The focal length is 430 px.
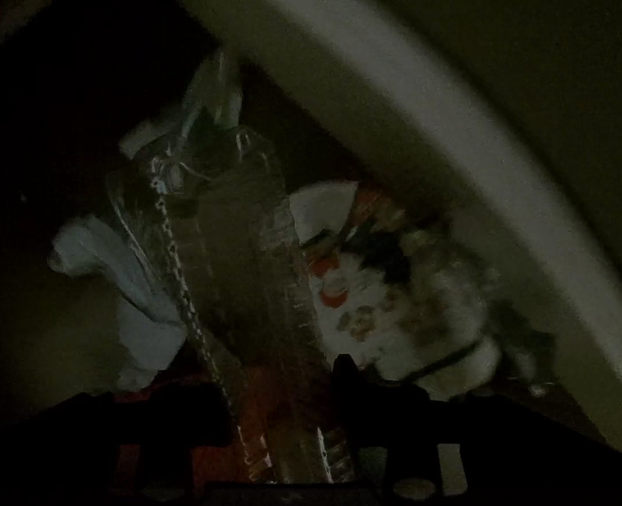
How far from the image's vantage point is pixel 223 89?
28.3 cm

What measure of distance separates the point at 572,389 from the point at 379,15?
1.092 feet

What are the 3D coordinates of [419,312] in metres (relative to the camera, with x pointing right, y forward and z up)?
(0.074, 0.282, -0.040)

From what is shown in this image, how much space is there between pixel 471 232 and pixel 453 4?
144mm

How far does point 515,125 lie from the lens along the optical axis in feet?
0.718

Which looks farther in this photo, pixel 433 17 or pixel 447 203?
pixel 447 203

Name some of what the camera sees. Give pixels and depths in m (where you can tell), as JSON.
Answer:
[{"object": "crumpled printed wrapper", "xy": [384, 293], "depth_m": 0.289}, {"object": "clear crushed plastic bottle", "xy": [236, 247]}]

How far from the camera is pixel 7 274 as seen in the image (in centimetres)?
26.6

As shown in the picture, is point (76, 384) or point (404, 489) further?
point (76, 384)

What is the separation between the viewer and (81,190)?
11.16 inches

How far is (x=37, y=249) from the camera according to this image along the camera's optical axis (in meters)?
0.273

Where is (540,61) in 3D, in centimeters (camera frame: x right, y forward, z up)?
(11.3, 17.0, 9.4)

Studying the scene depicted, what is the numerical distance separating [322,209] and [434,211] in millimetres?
76

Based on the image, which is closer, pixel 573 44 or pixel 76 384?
pixel 573 44

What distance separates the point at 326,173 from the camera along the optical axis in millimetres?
317

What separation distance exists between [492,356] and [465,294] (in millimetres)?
49

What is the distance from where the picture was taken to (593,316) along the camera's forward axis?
0.251m

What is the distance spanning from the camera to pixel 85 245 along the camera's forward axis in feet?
0.896
